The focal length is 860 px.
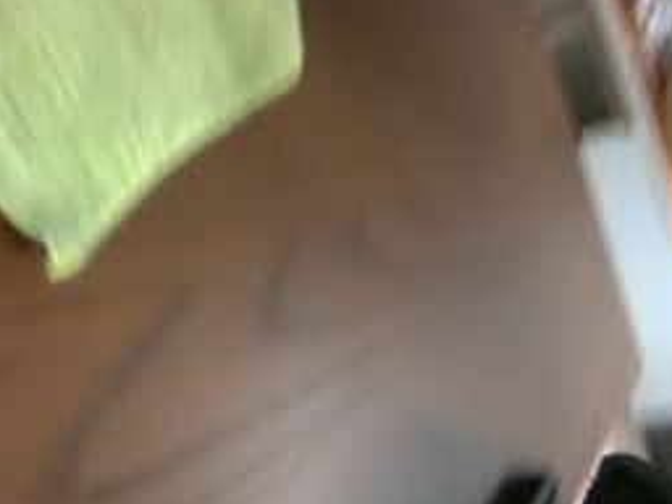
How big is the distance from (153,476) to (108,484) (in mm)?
22

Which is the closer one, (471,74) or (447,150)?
(447,150)

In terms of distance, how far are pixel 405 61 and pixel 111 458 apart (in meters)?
0.36

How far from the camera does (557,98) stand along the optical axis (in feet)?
2.80

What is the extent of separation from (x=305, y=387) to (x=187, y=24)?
171 mm

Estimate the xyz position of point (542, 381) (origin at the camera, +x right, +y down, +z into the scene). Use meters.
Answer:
(0.143, 0.092, 0.659)

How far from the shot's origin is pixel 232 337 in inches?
14.03

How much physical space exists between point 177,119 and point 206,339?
0.09m

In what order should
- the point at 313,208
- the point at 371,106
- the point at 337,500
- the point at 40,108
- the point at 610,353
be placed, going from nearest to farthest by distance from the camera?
the point at 40,108, the point at 337,500, the point at 313,208, the point at 371,106, the point at 610,353

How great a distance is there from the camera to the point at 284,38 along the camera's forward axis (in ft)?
1.41

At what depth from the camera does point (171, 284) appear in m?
0.33

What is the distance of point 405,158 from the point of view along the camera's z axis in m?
0.53

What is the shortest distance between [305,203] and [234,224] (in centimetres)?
6.3

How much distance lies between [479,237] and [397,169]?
11.4 cm

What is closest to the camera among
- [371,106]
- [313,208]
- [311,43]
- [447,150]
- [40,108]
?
[40,108]

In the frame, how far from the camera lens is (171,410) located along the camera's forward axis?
1.044 feet

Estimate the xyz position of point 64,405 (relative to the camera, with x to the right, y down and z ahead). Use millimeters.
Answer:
(-89, 51, 273)

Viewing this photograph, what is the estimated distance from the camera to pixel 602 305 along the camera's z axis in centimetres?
82.9

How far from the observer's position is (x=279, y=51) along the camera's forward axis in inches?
16.70

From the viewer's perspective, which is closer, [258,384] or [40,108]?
[40,108]

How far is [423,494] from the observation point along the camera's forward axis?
18.68 inches

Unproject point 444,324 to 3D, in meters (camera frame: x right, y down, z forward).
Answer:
(0.062, 0.042, 0.535)

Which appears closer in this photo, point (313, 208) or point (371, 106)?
point (313, 208)
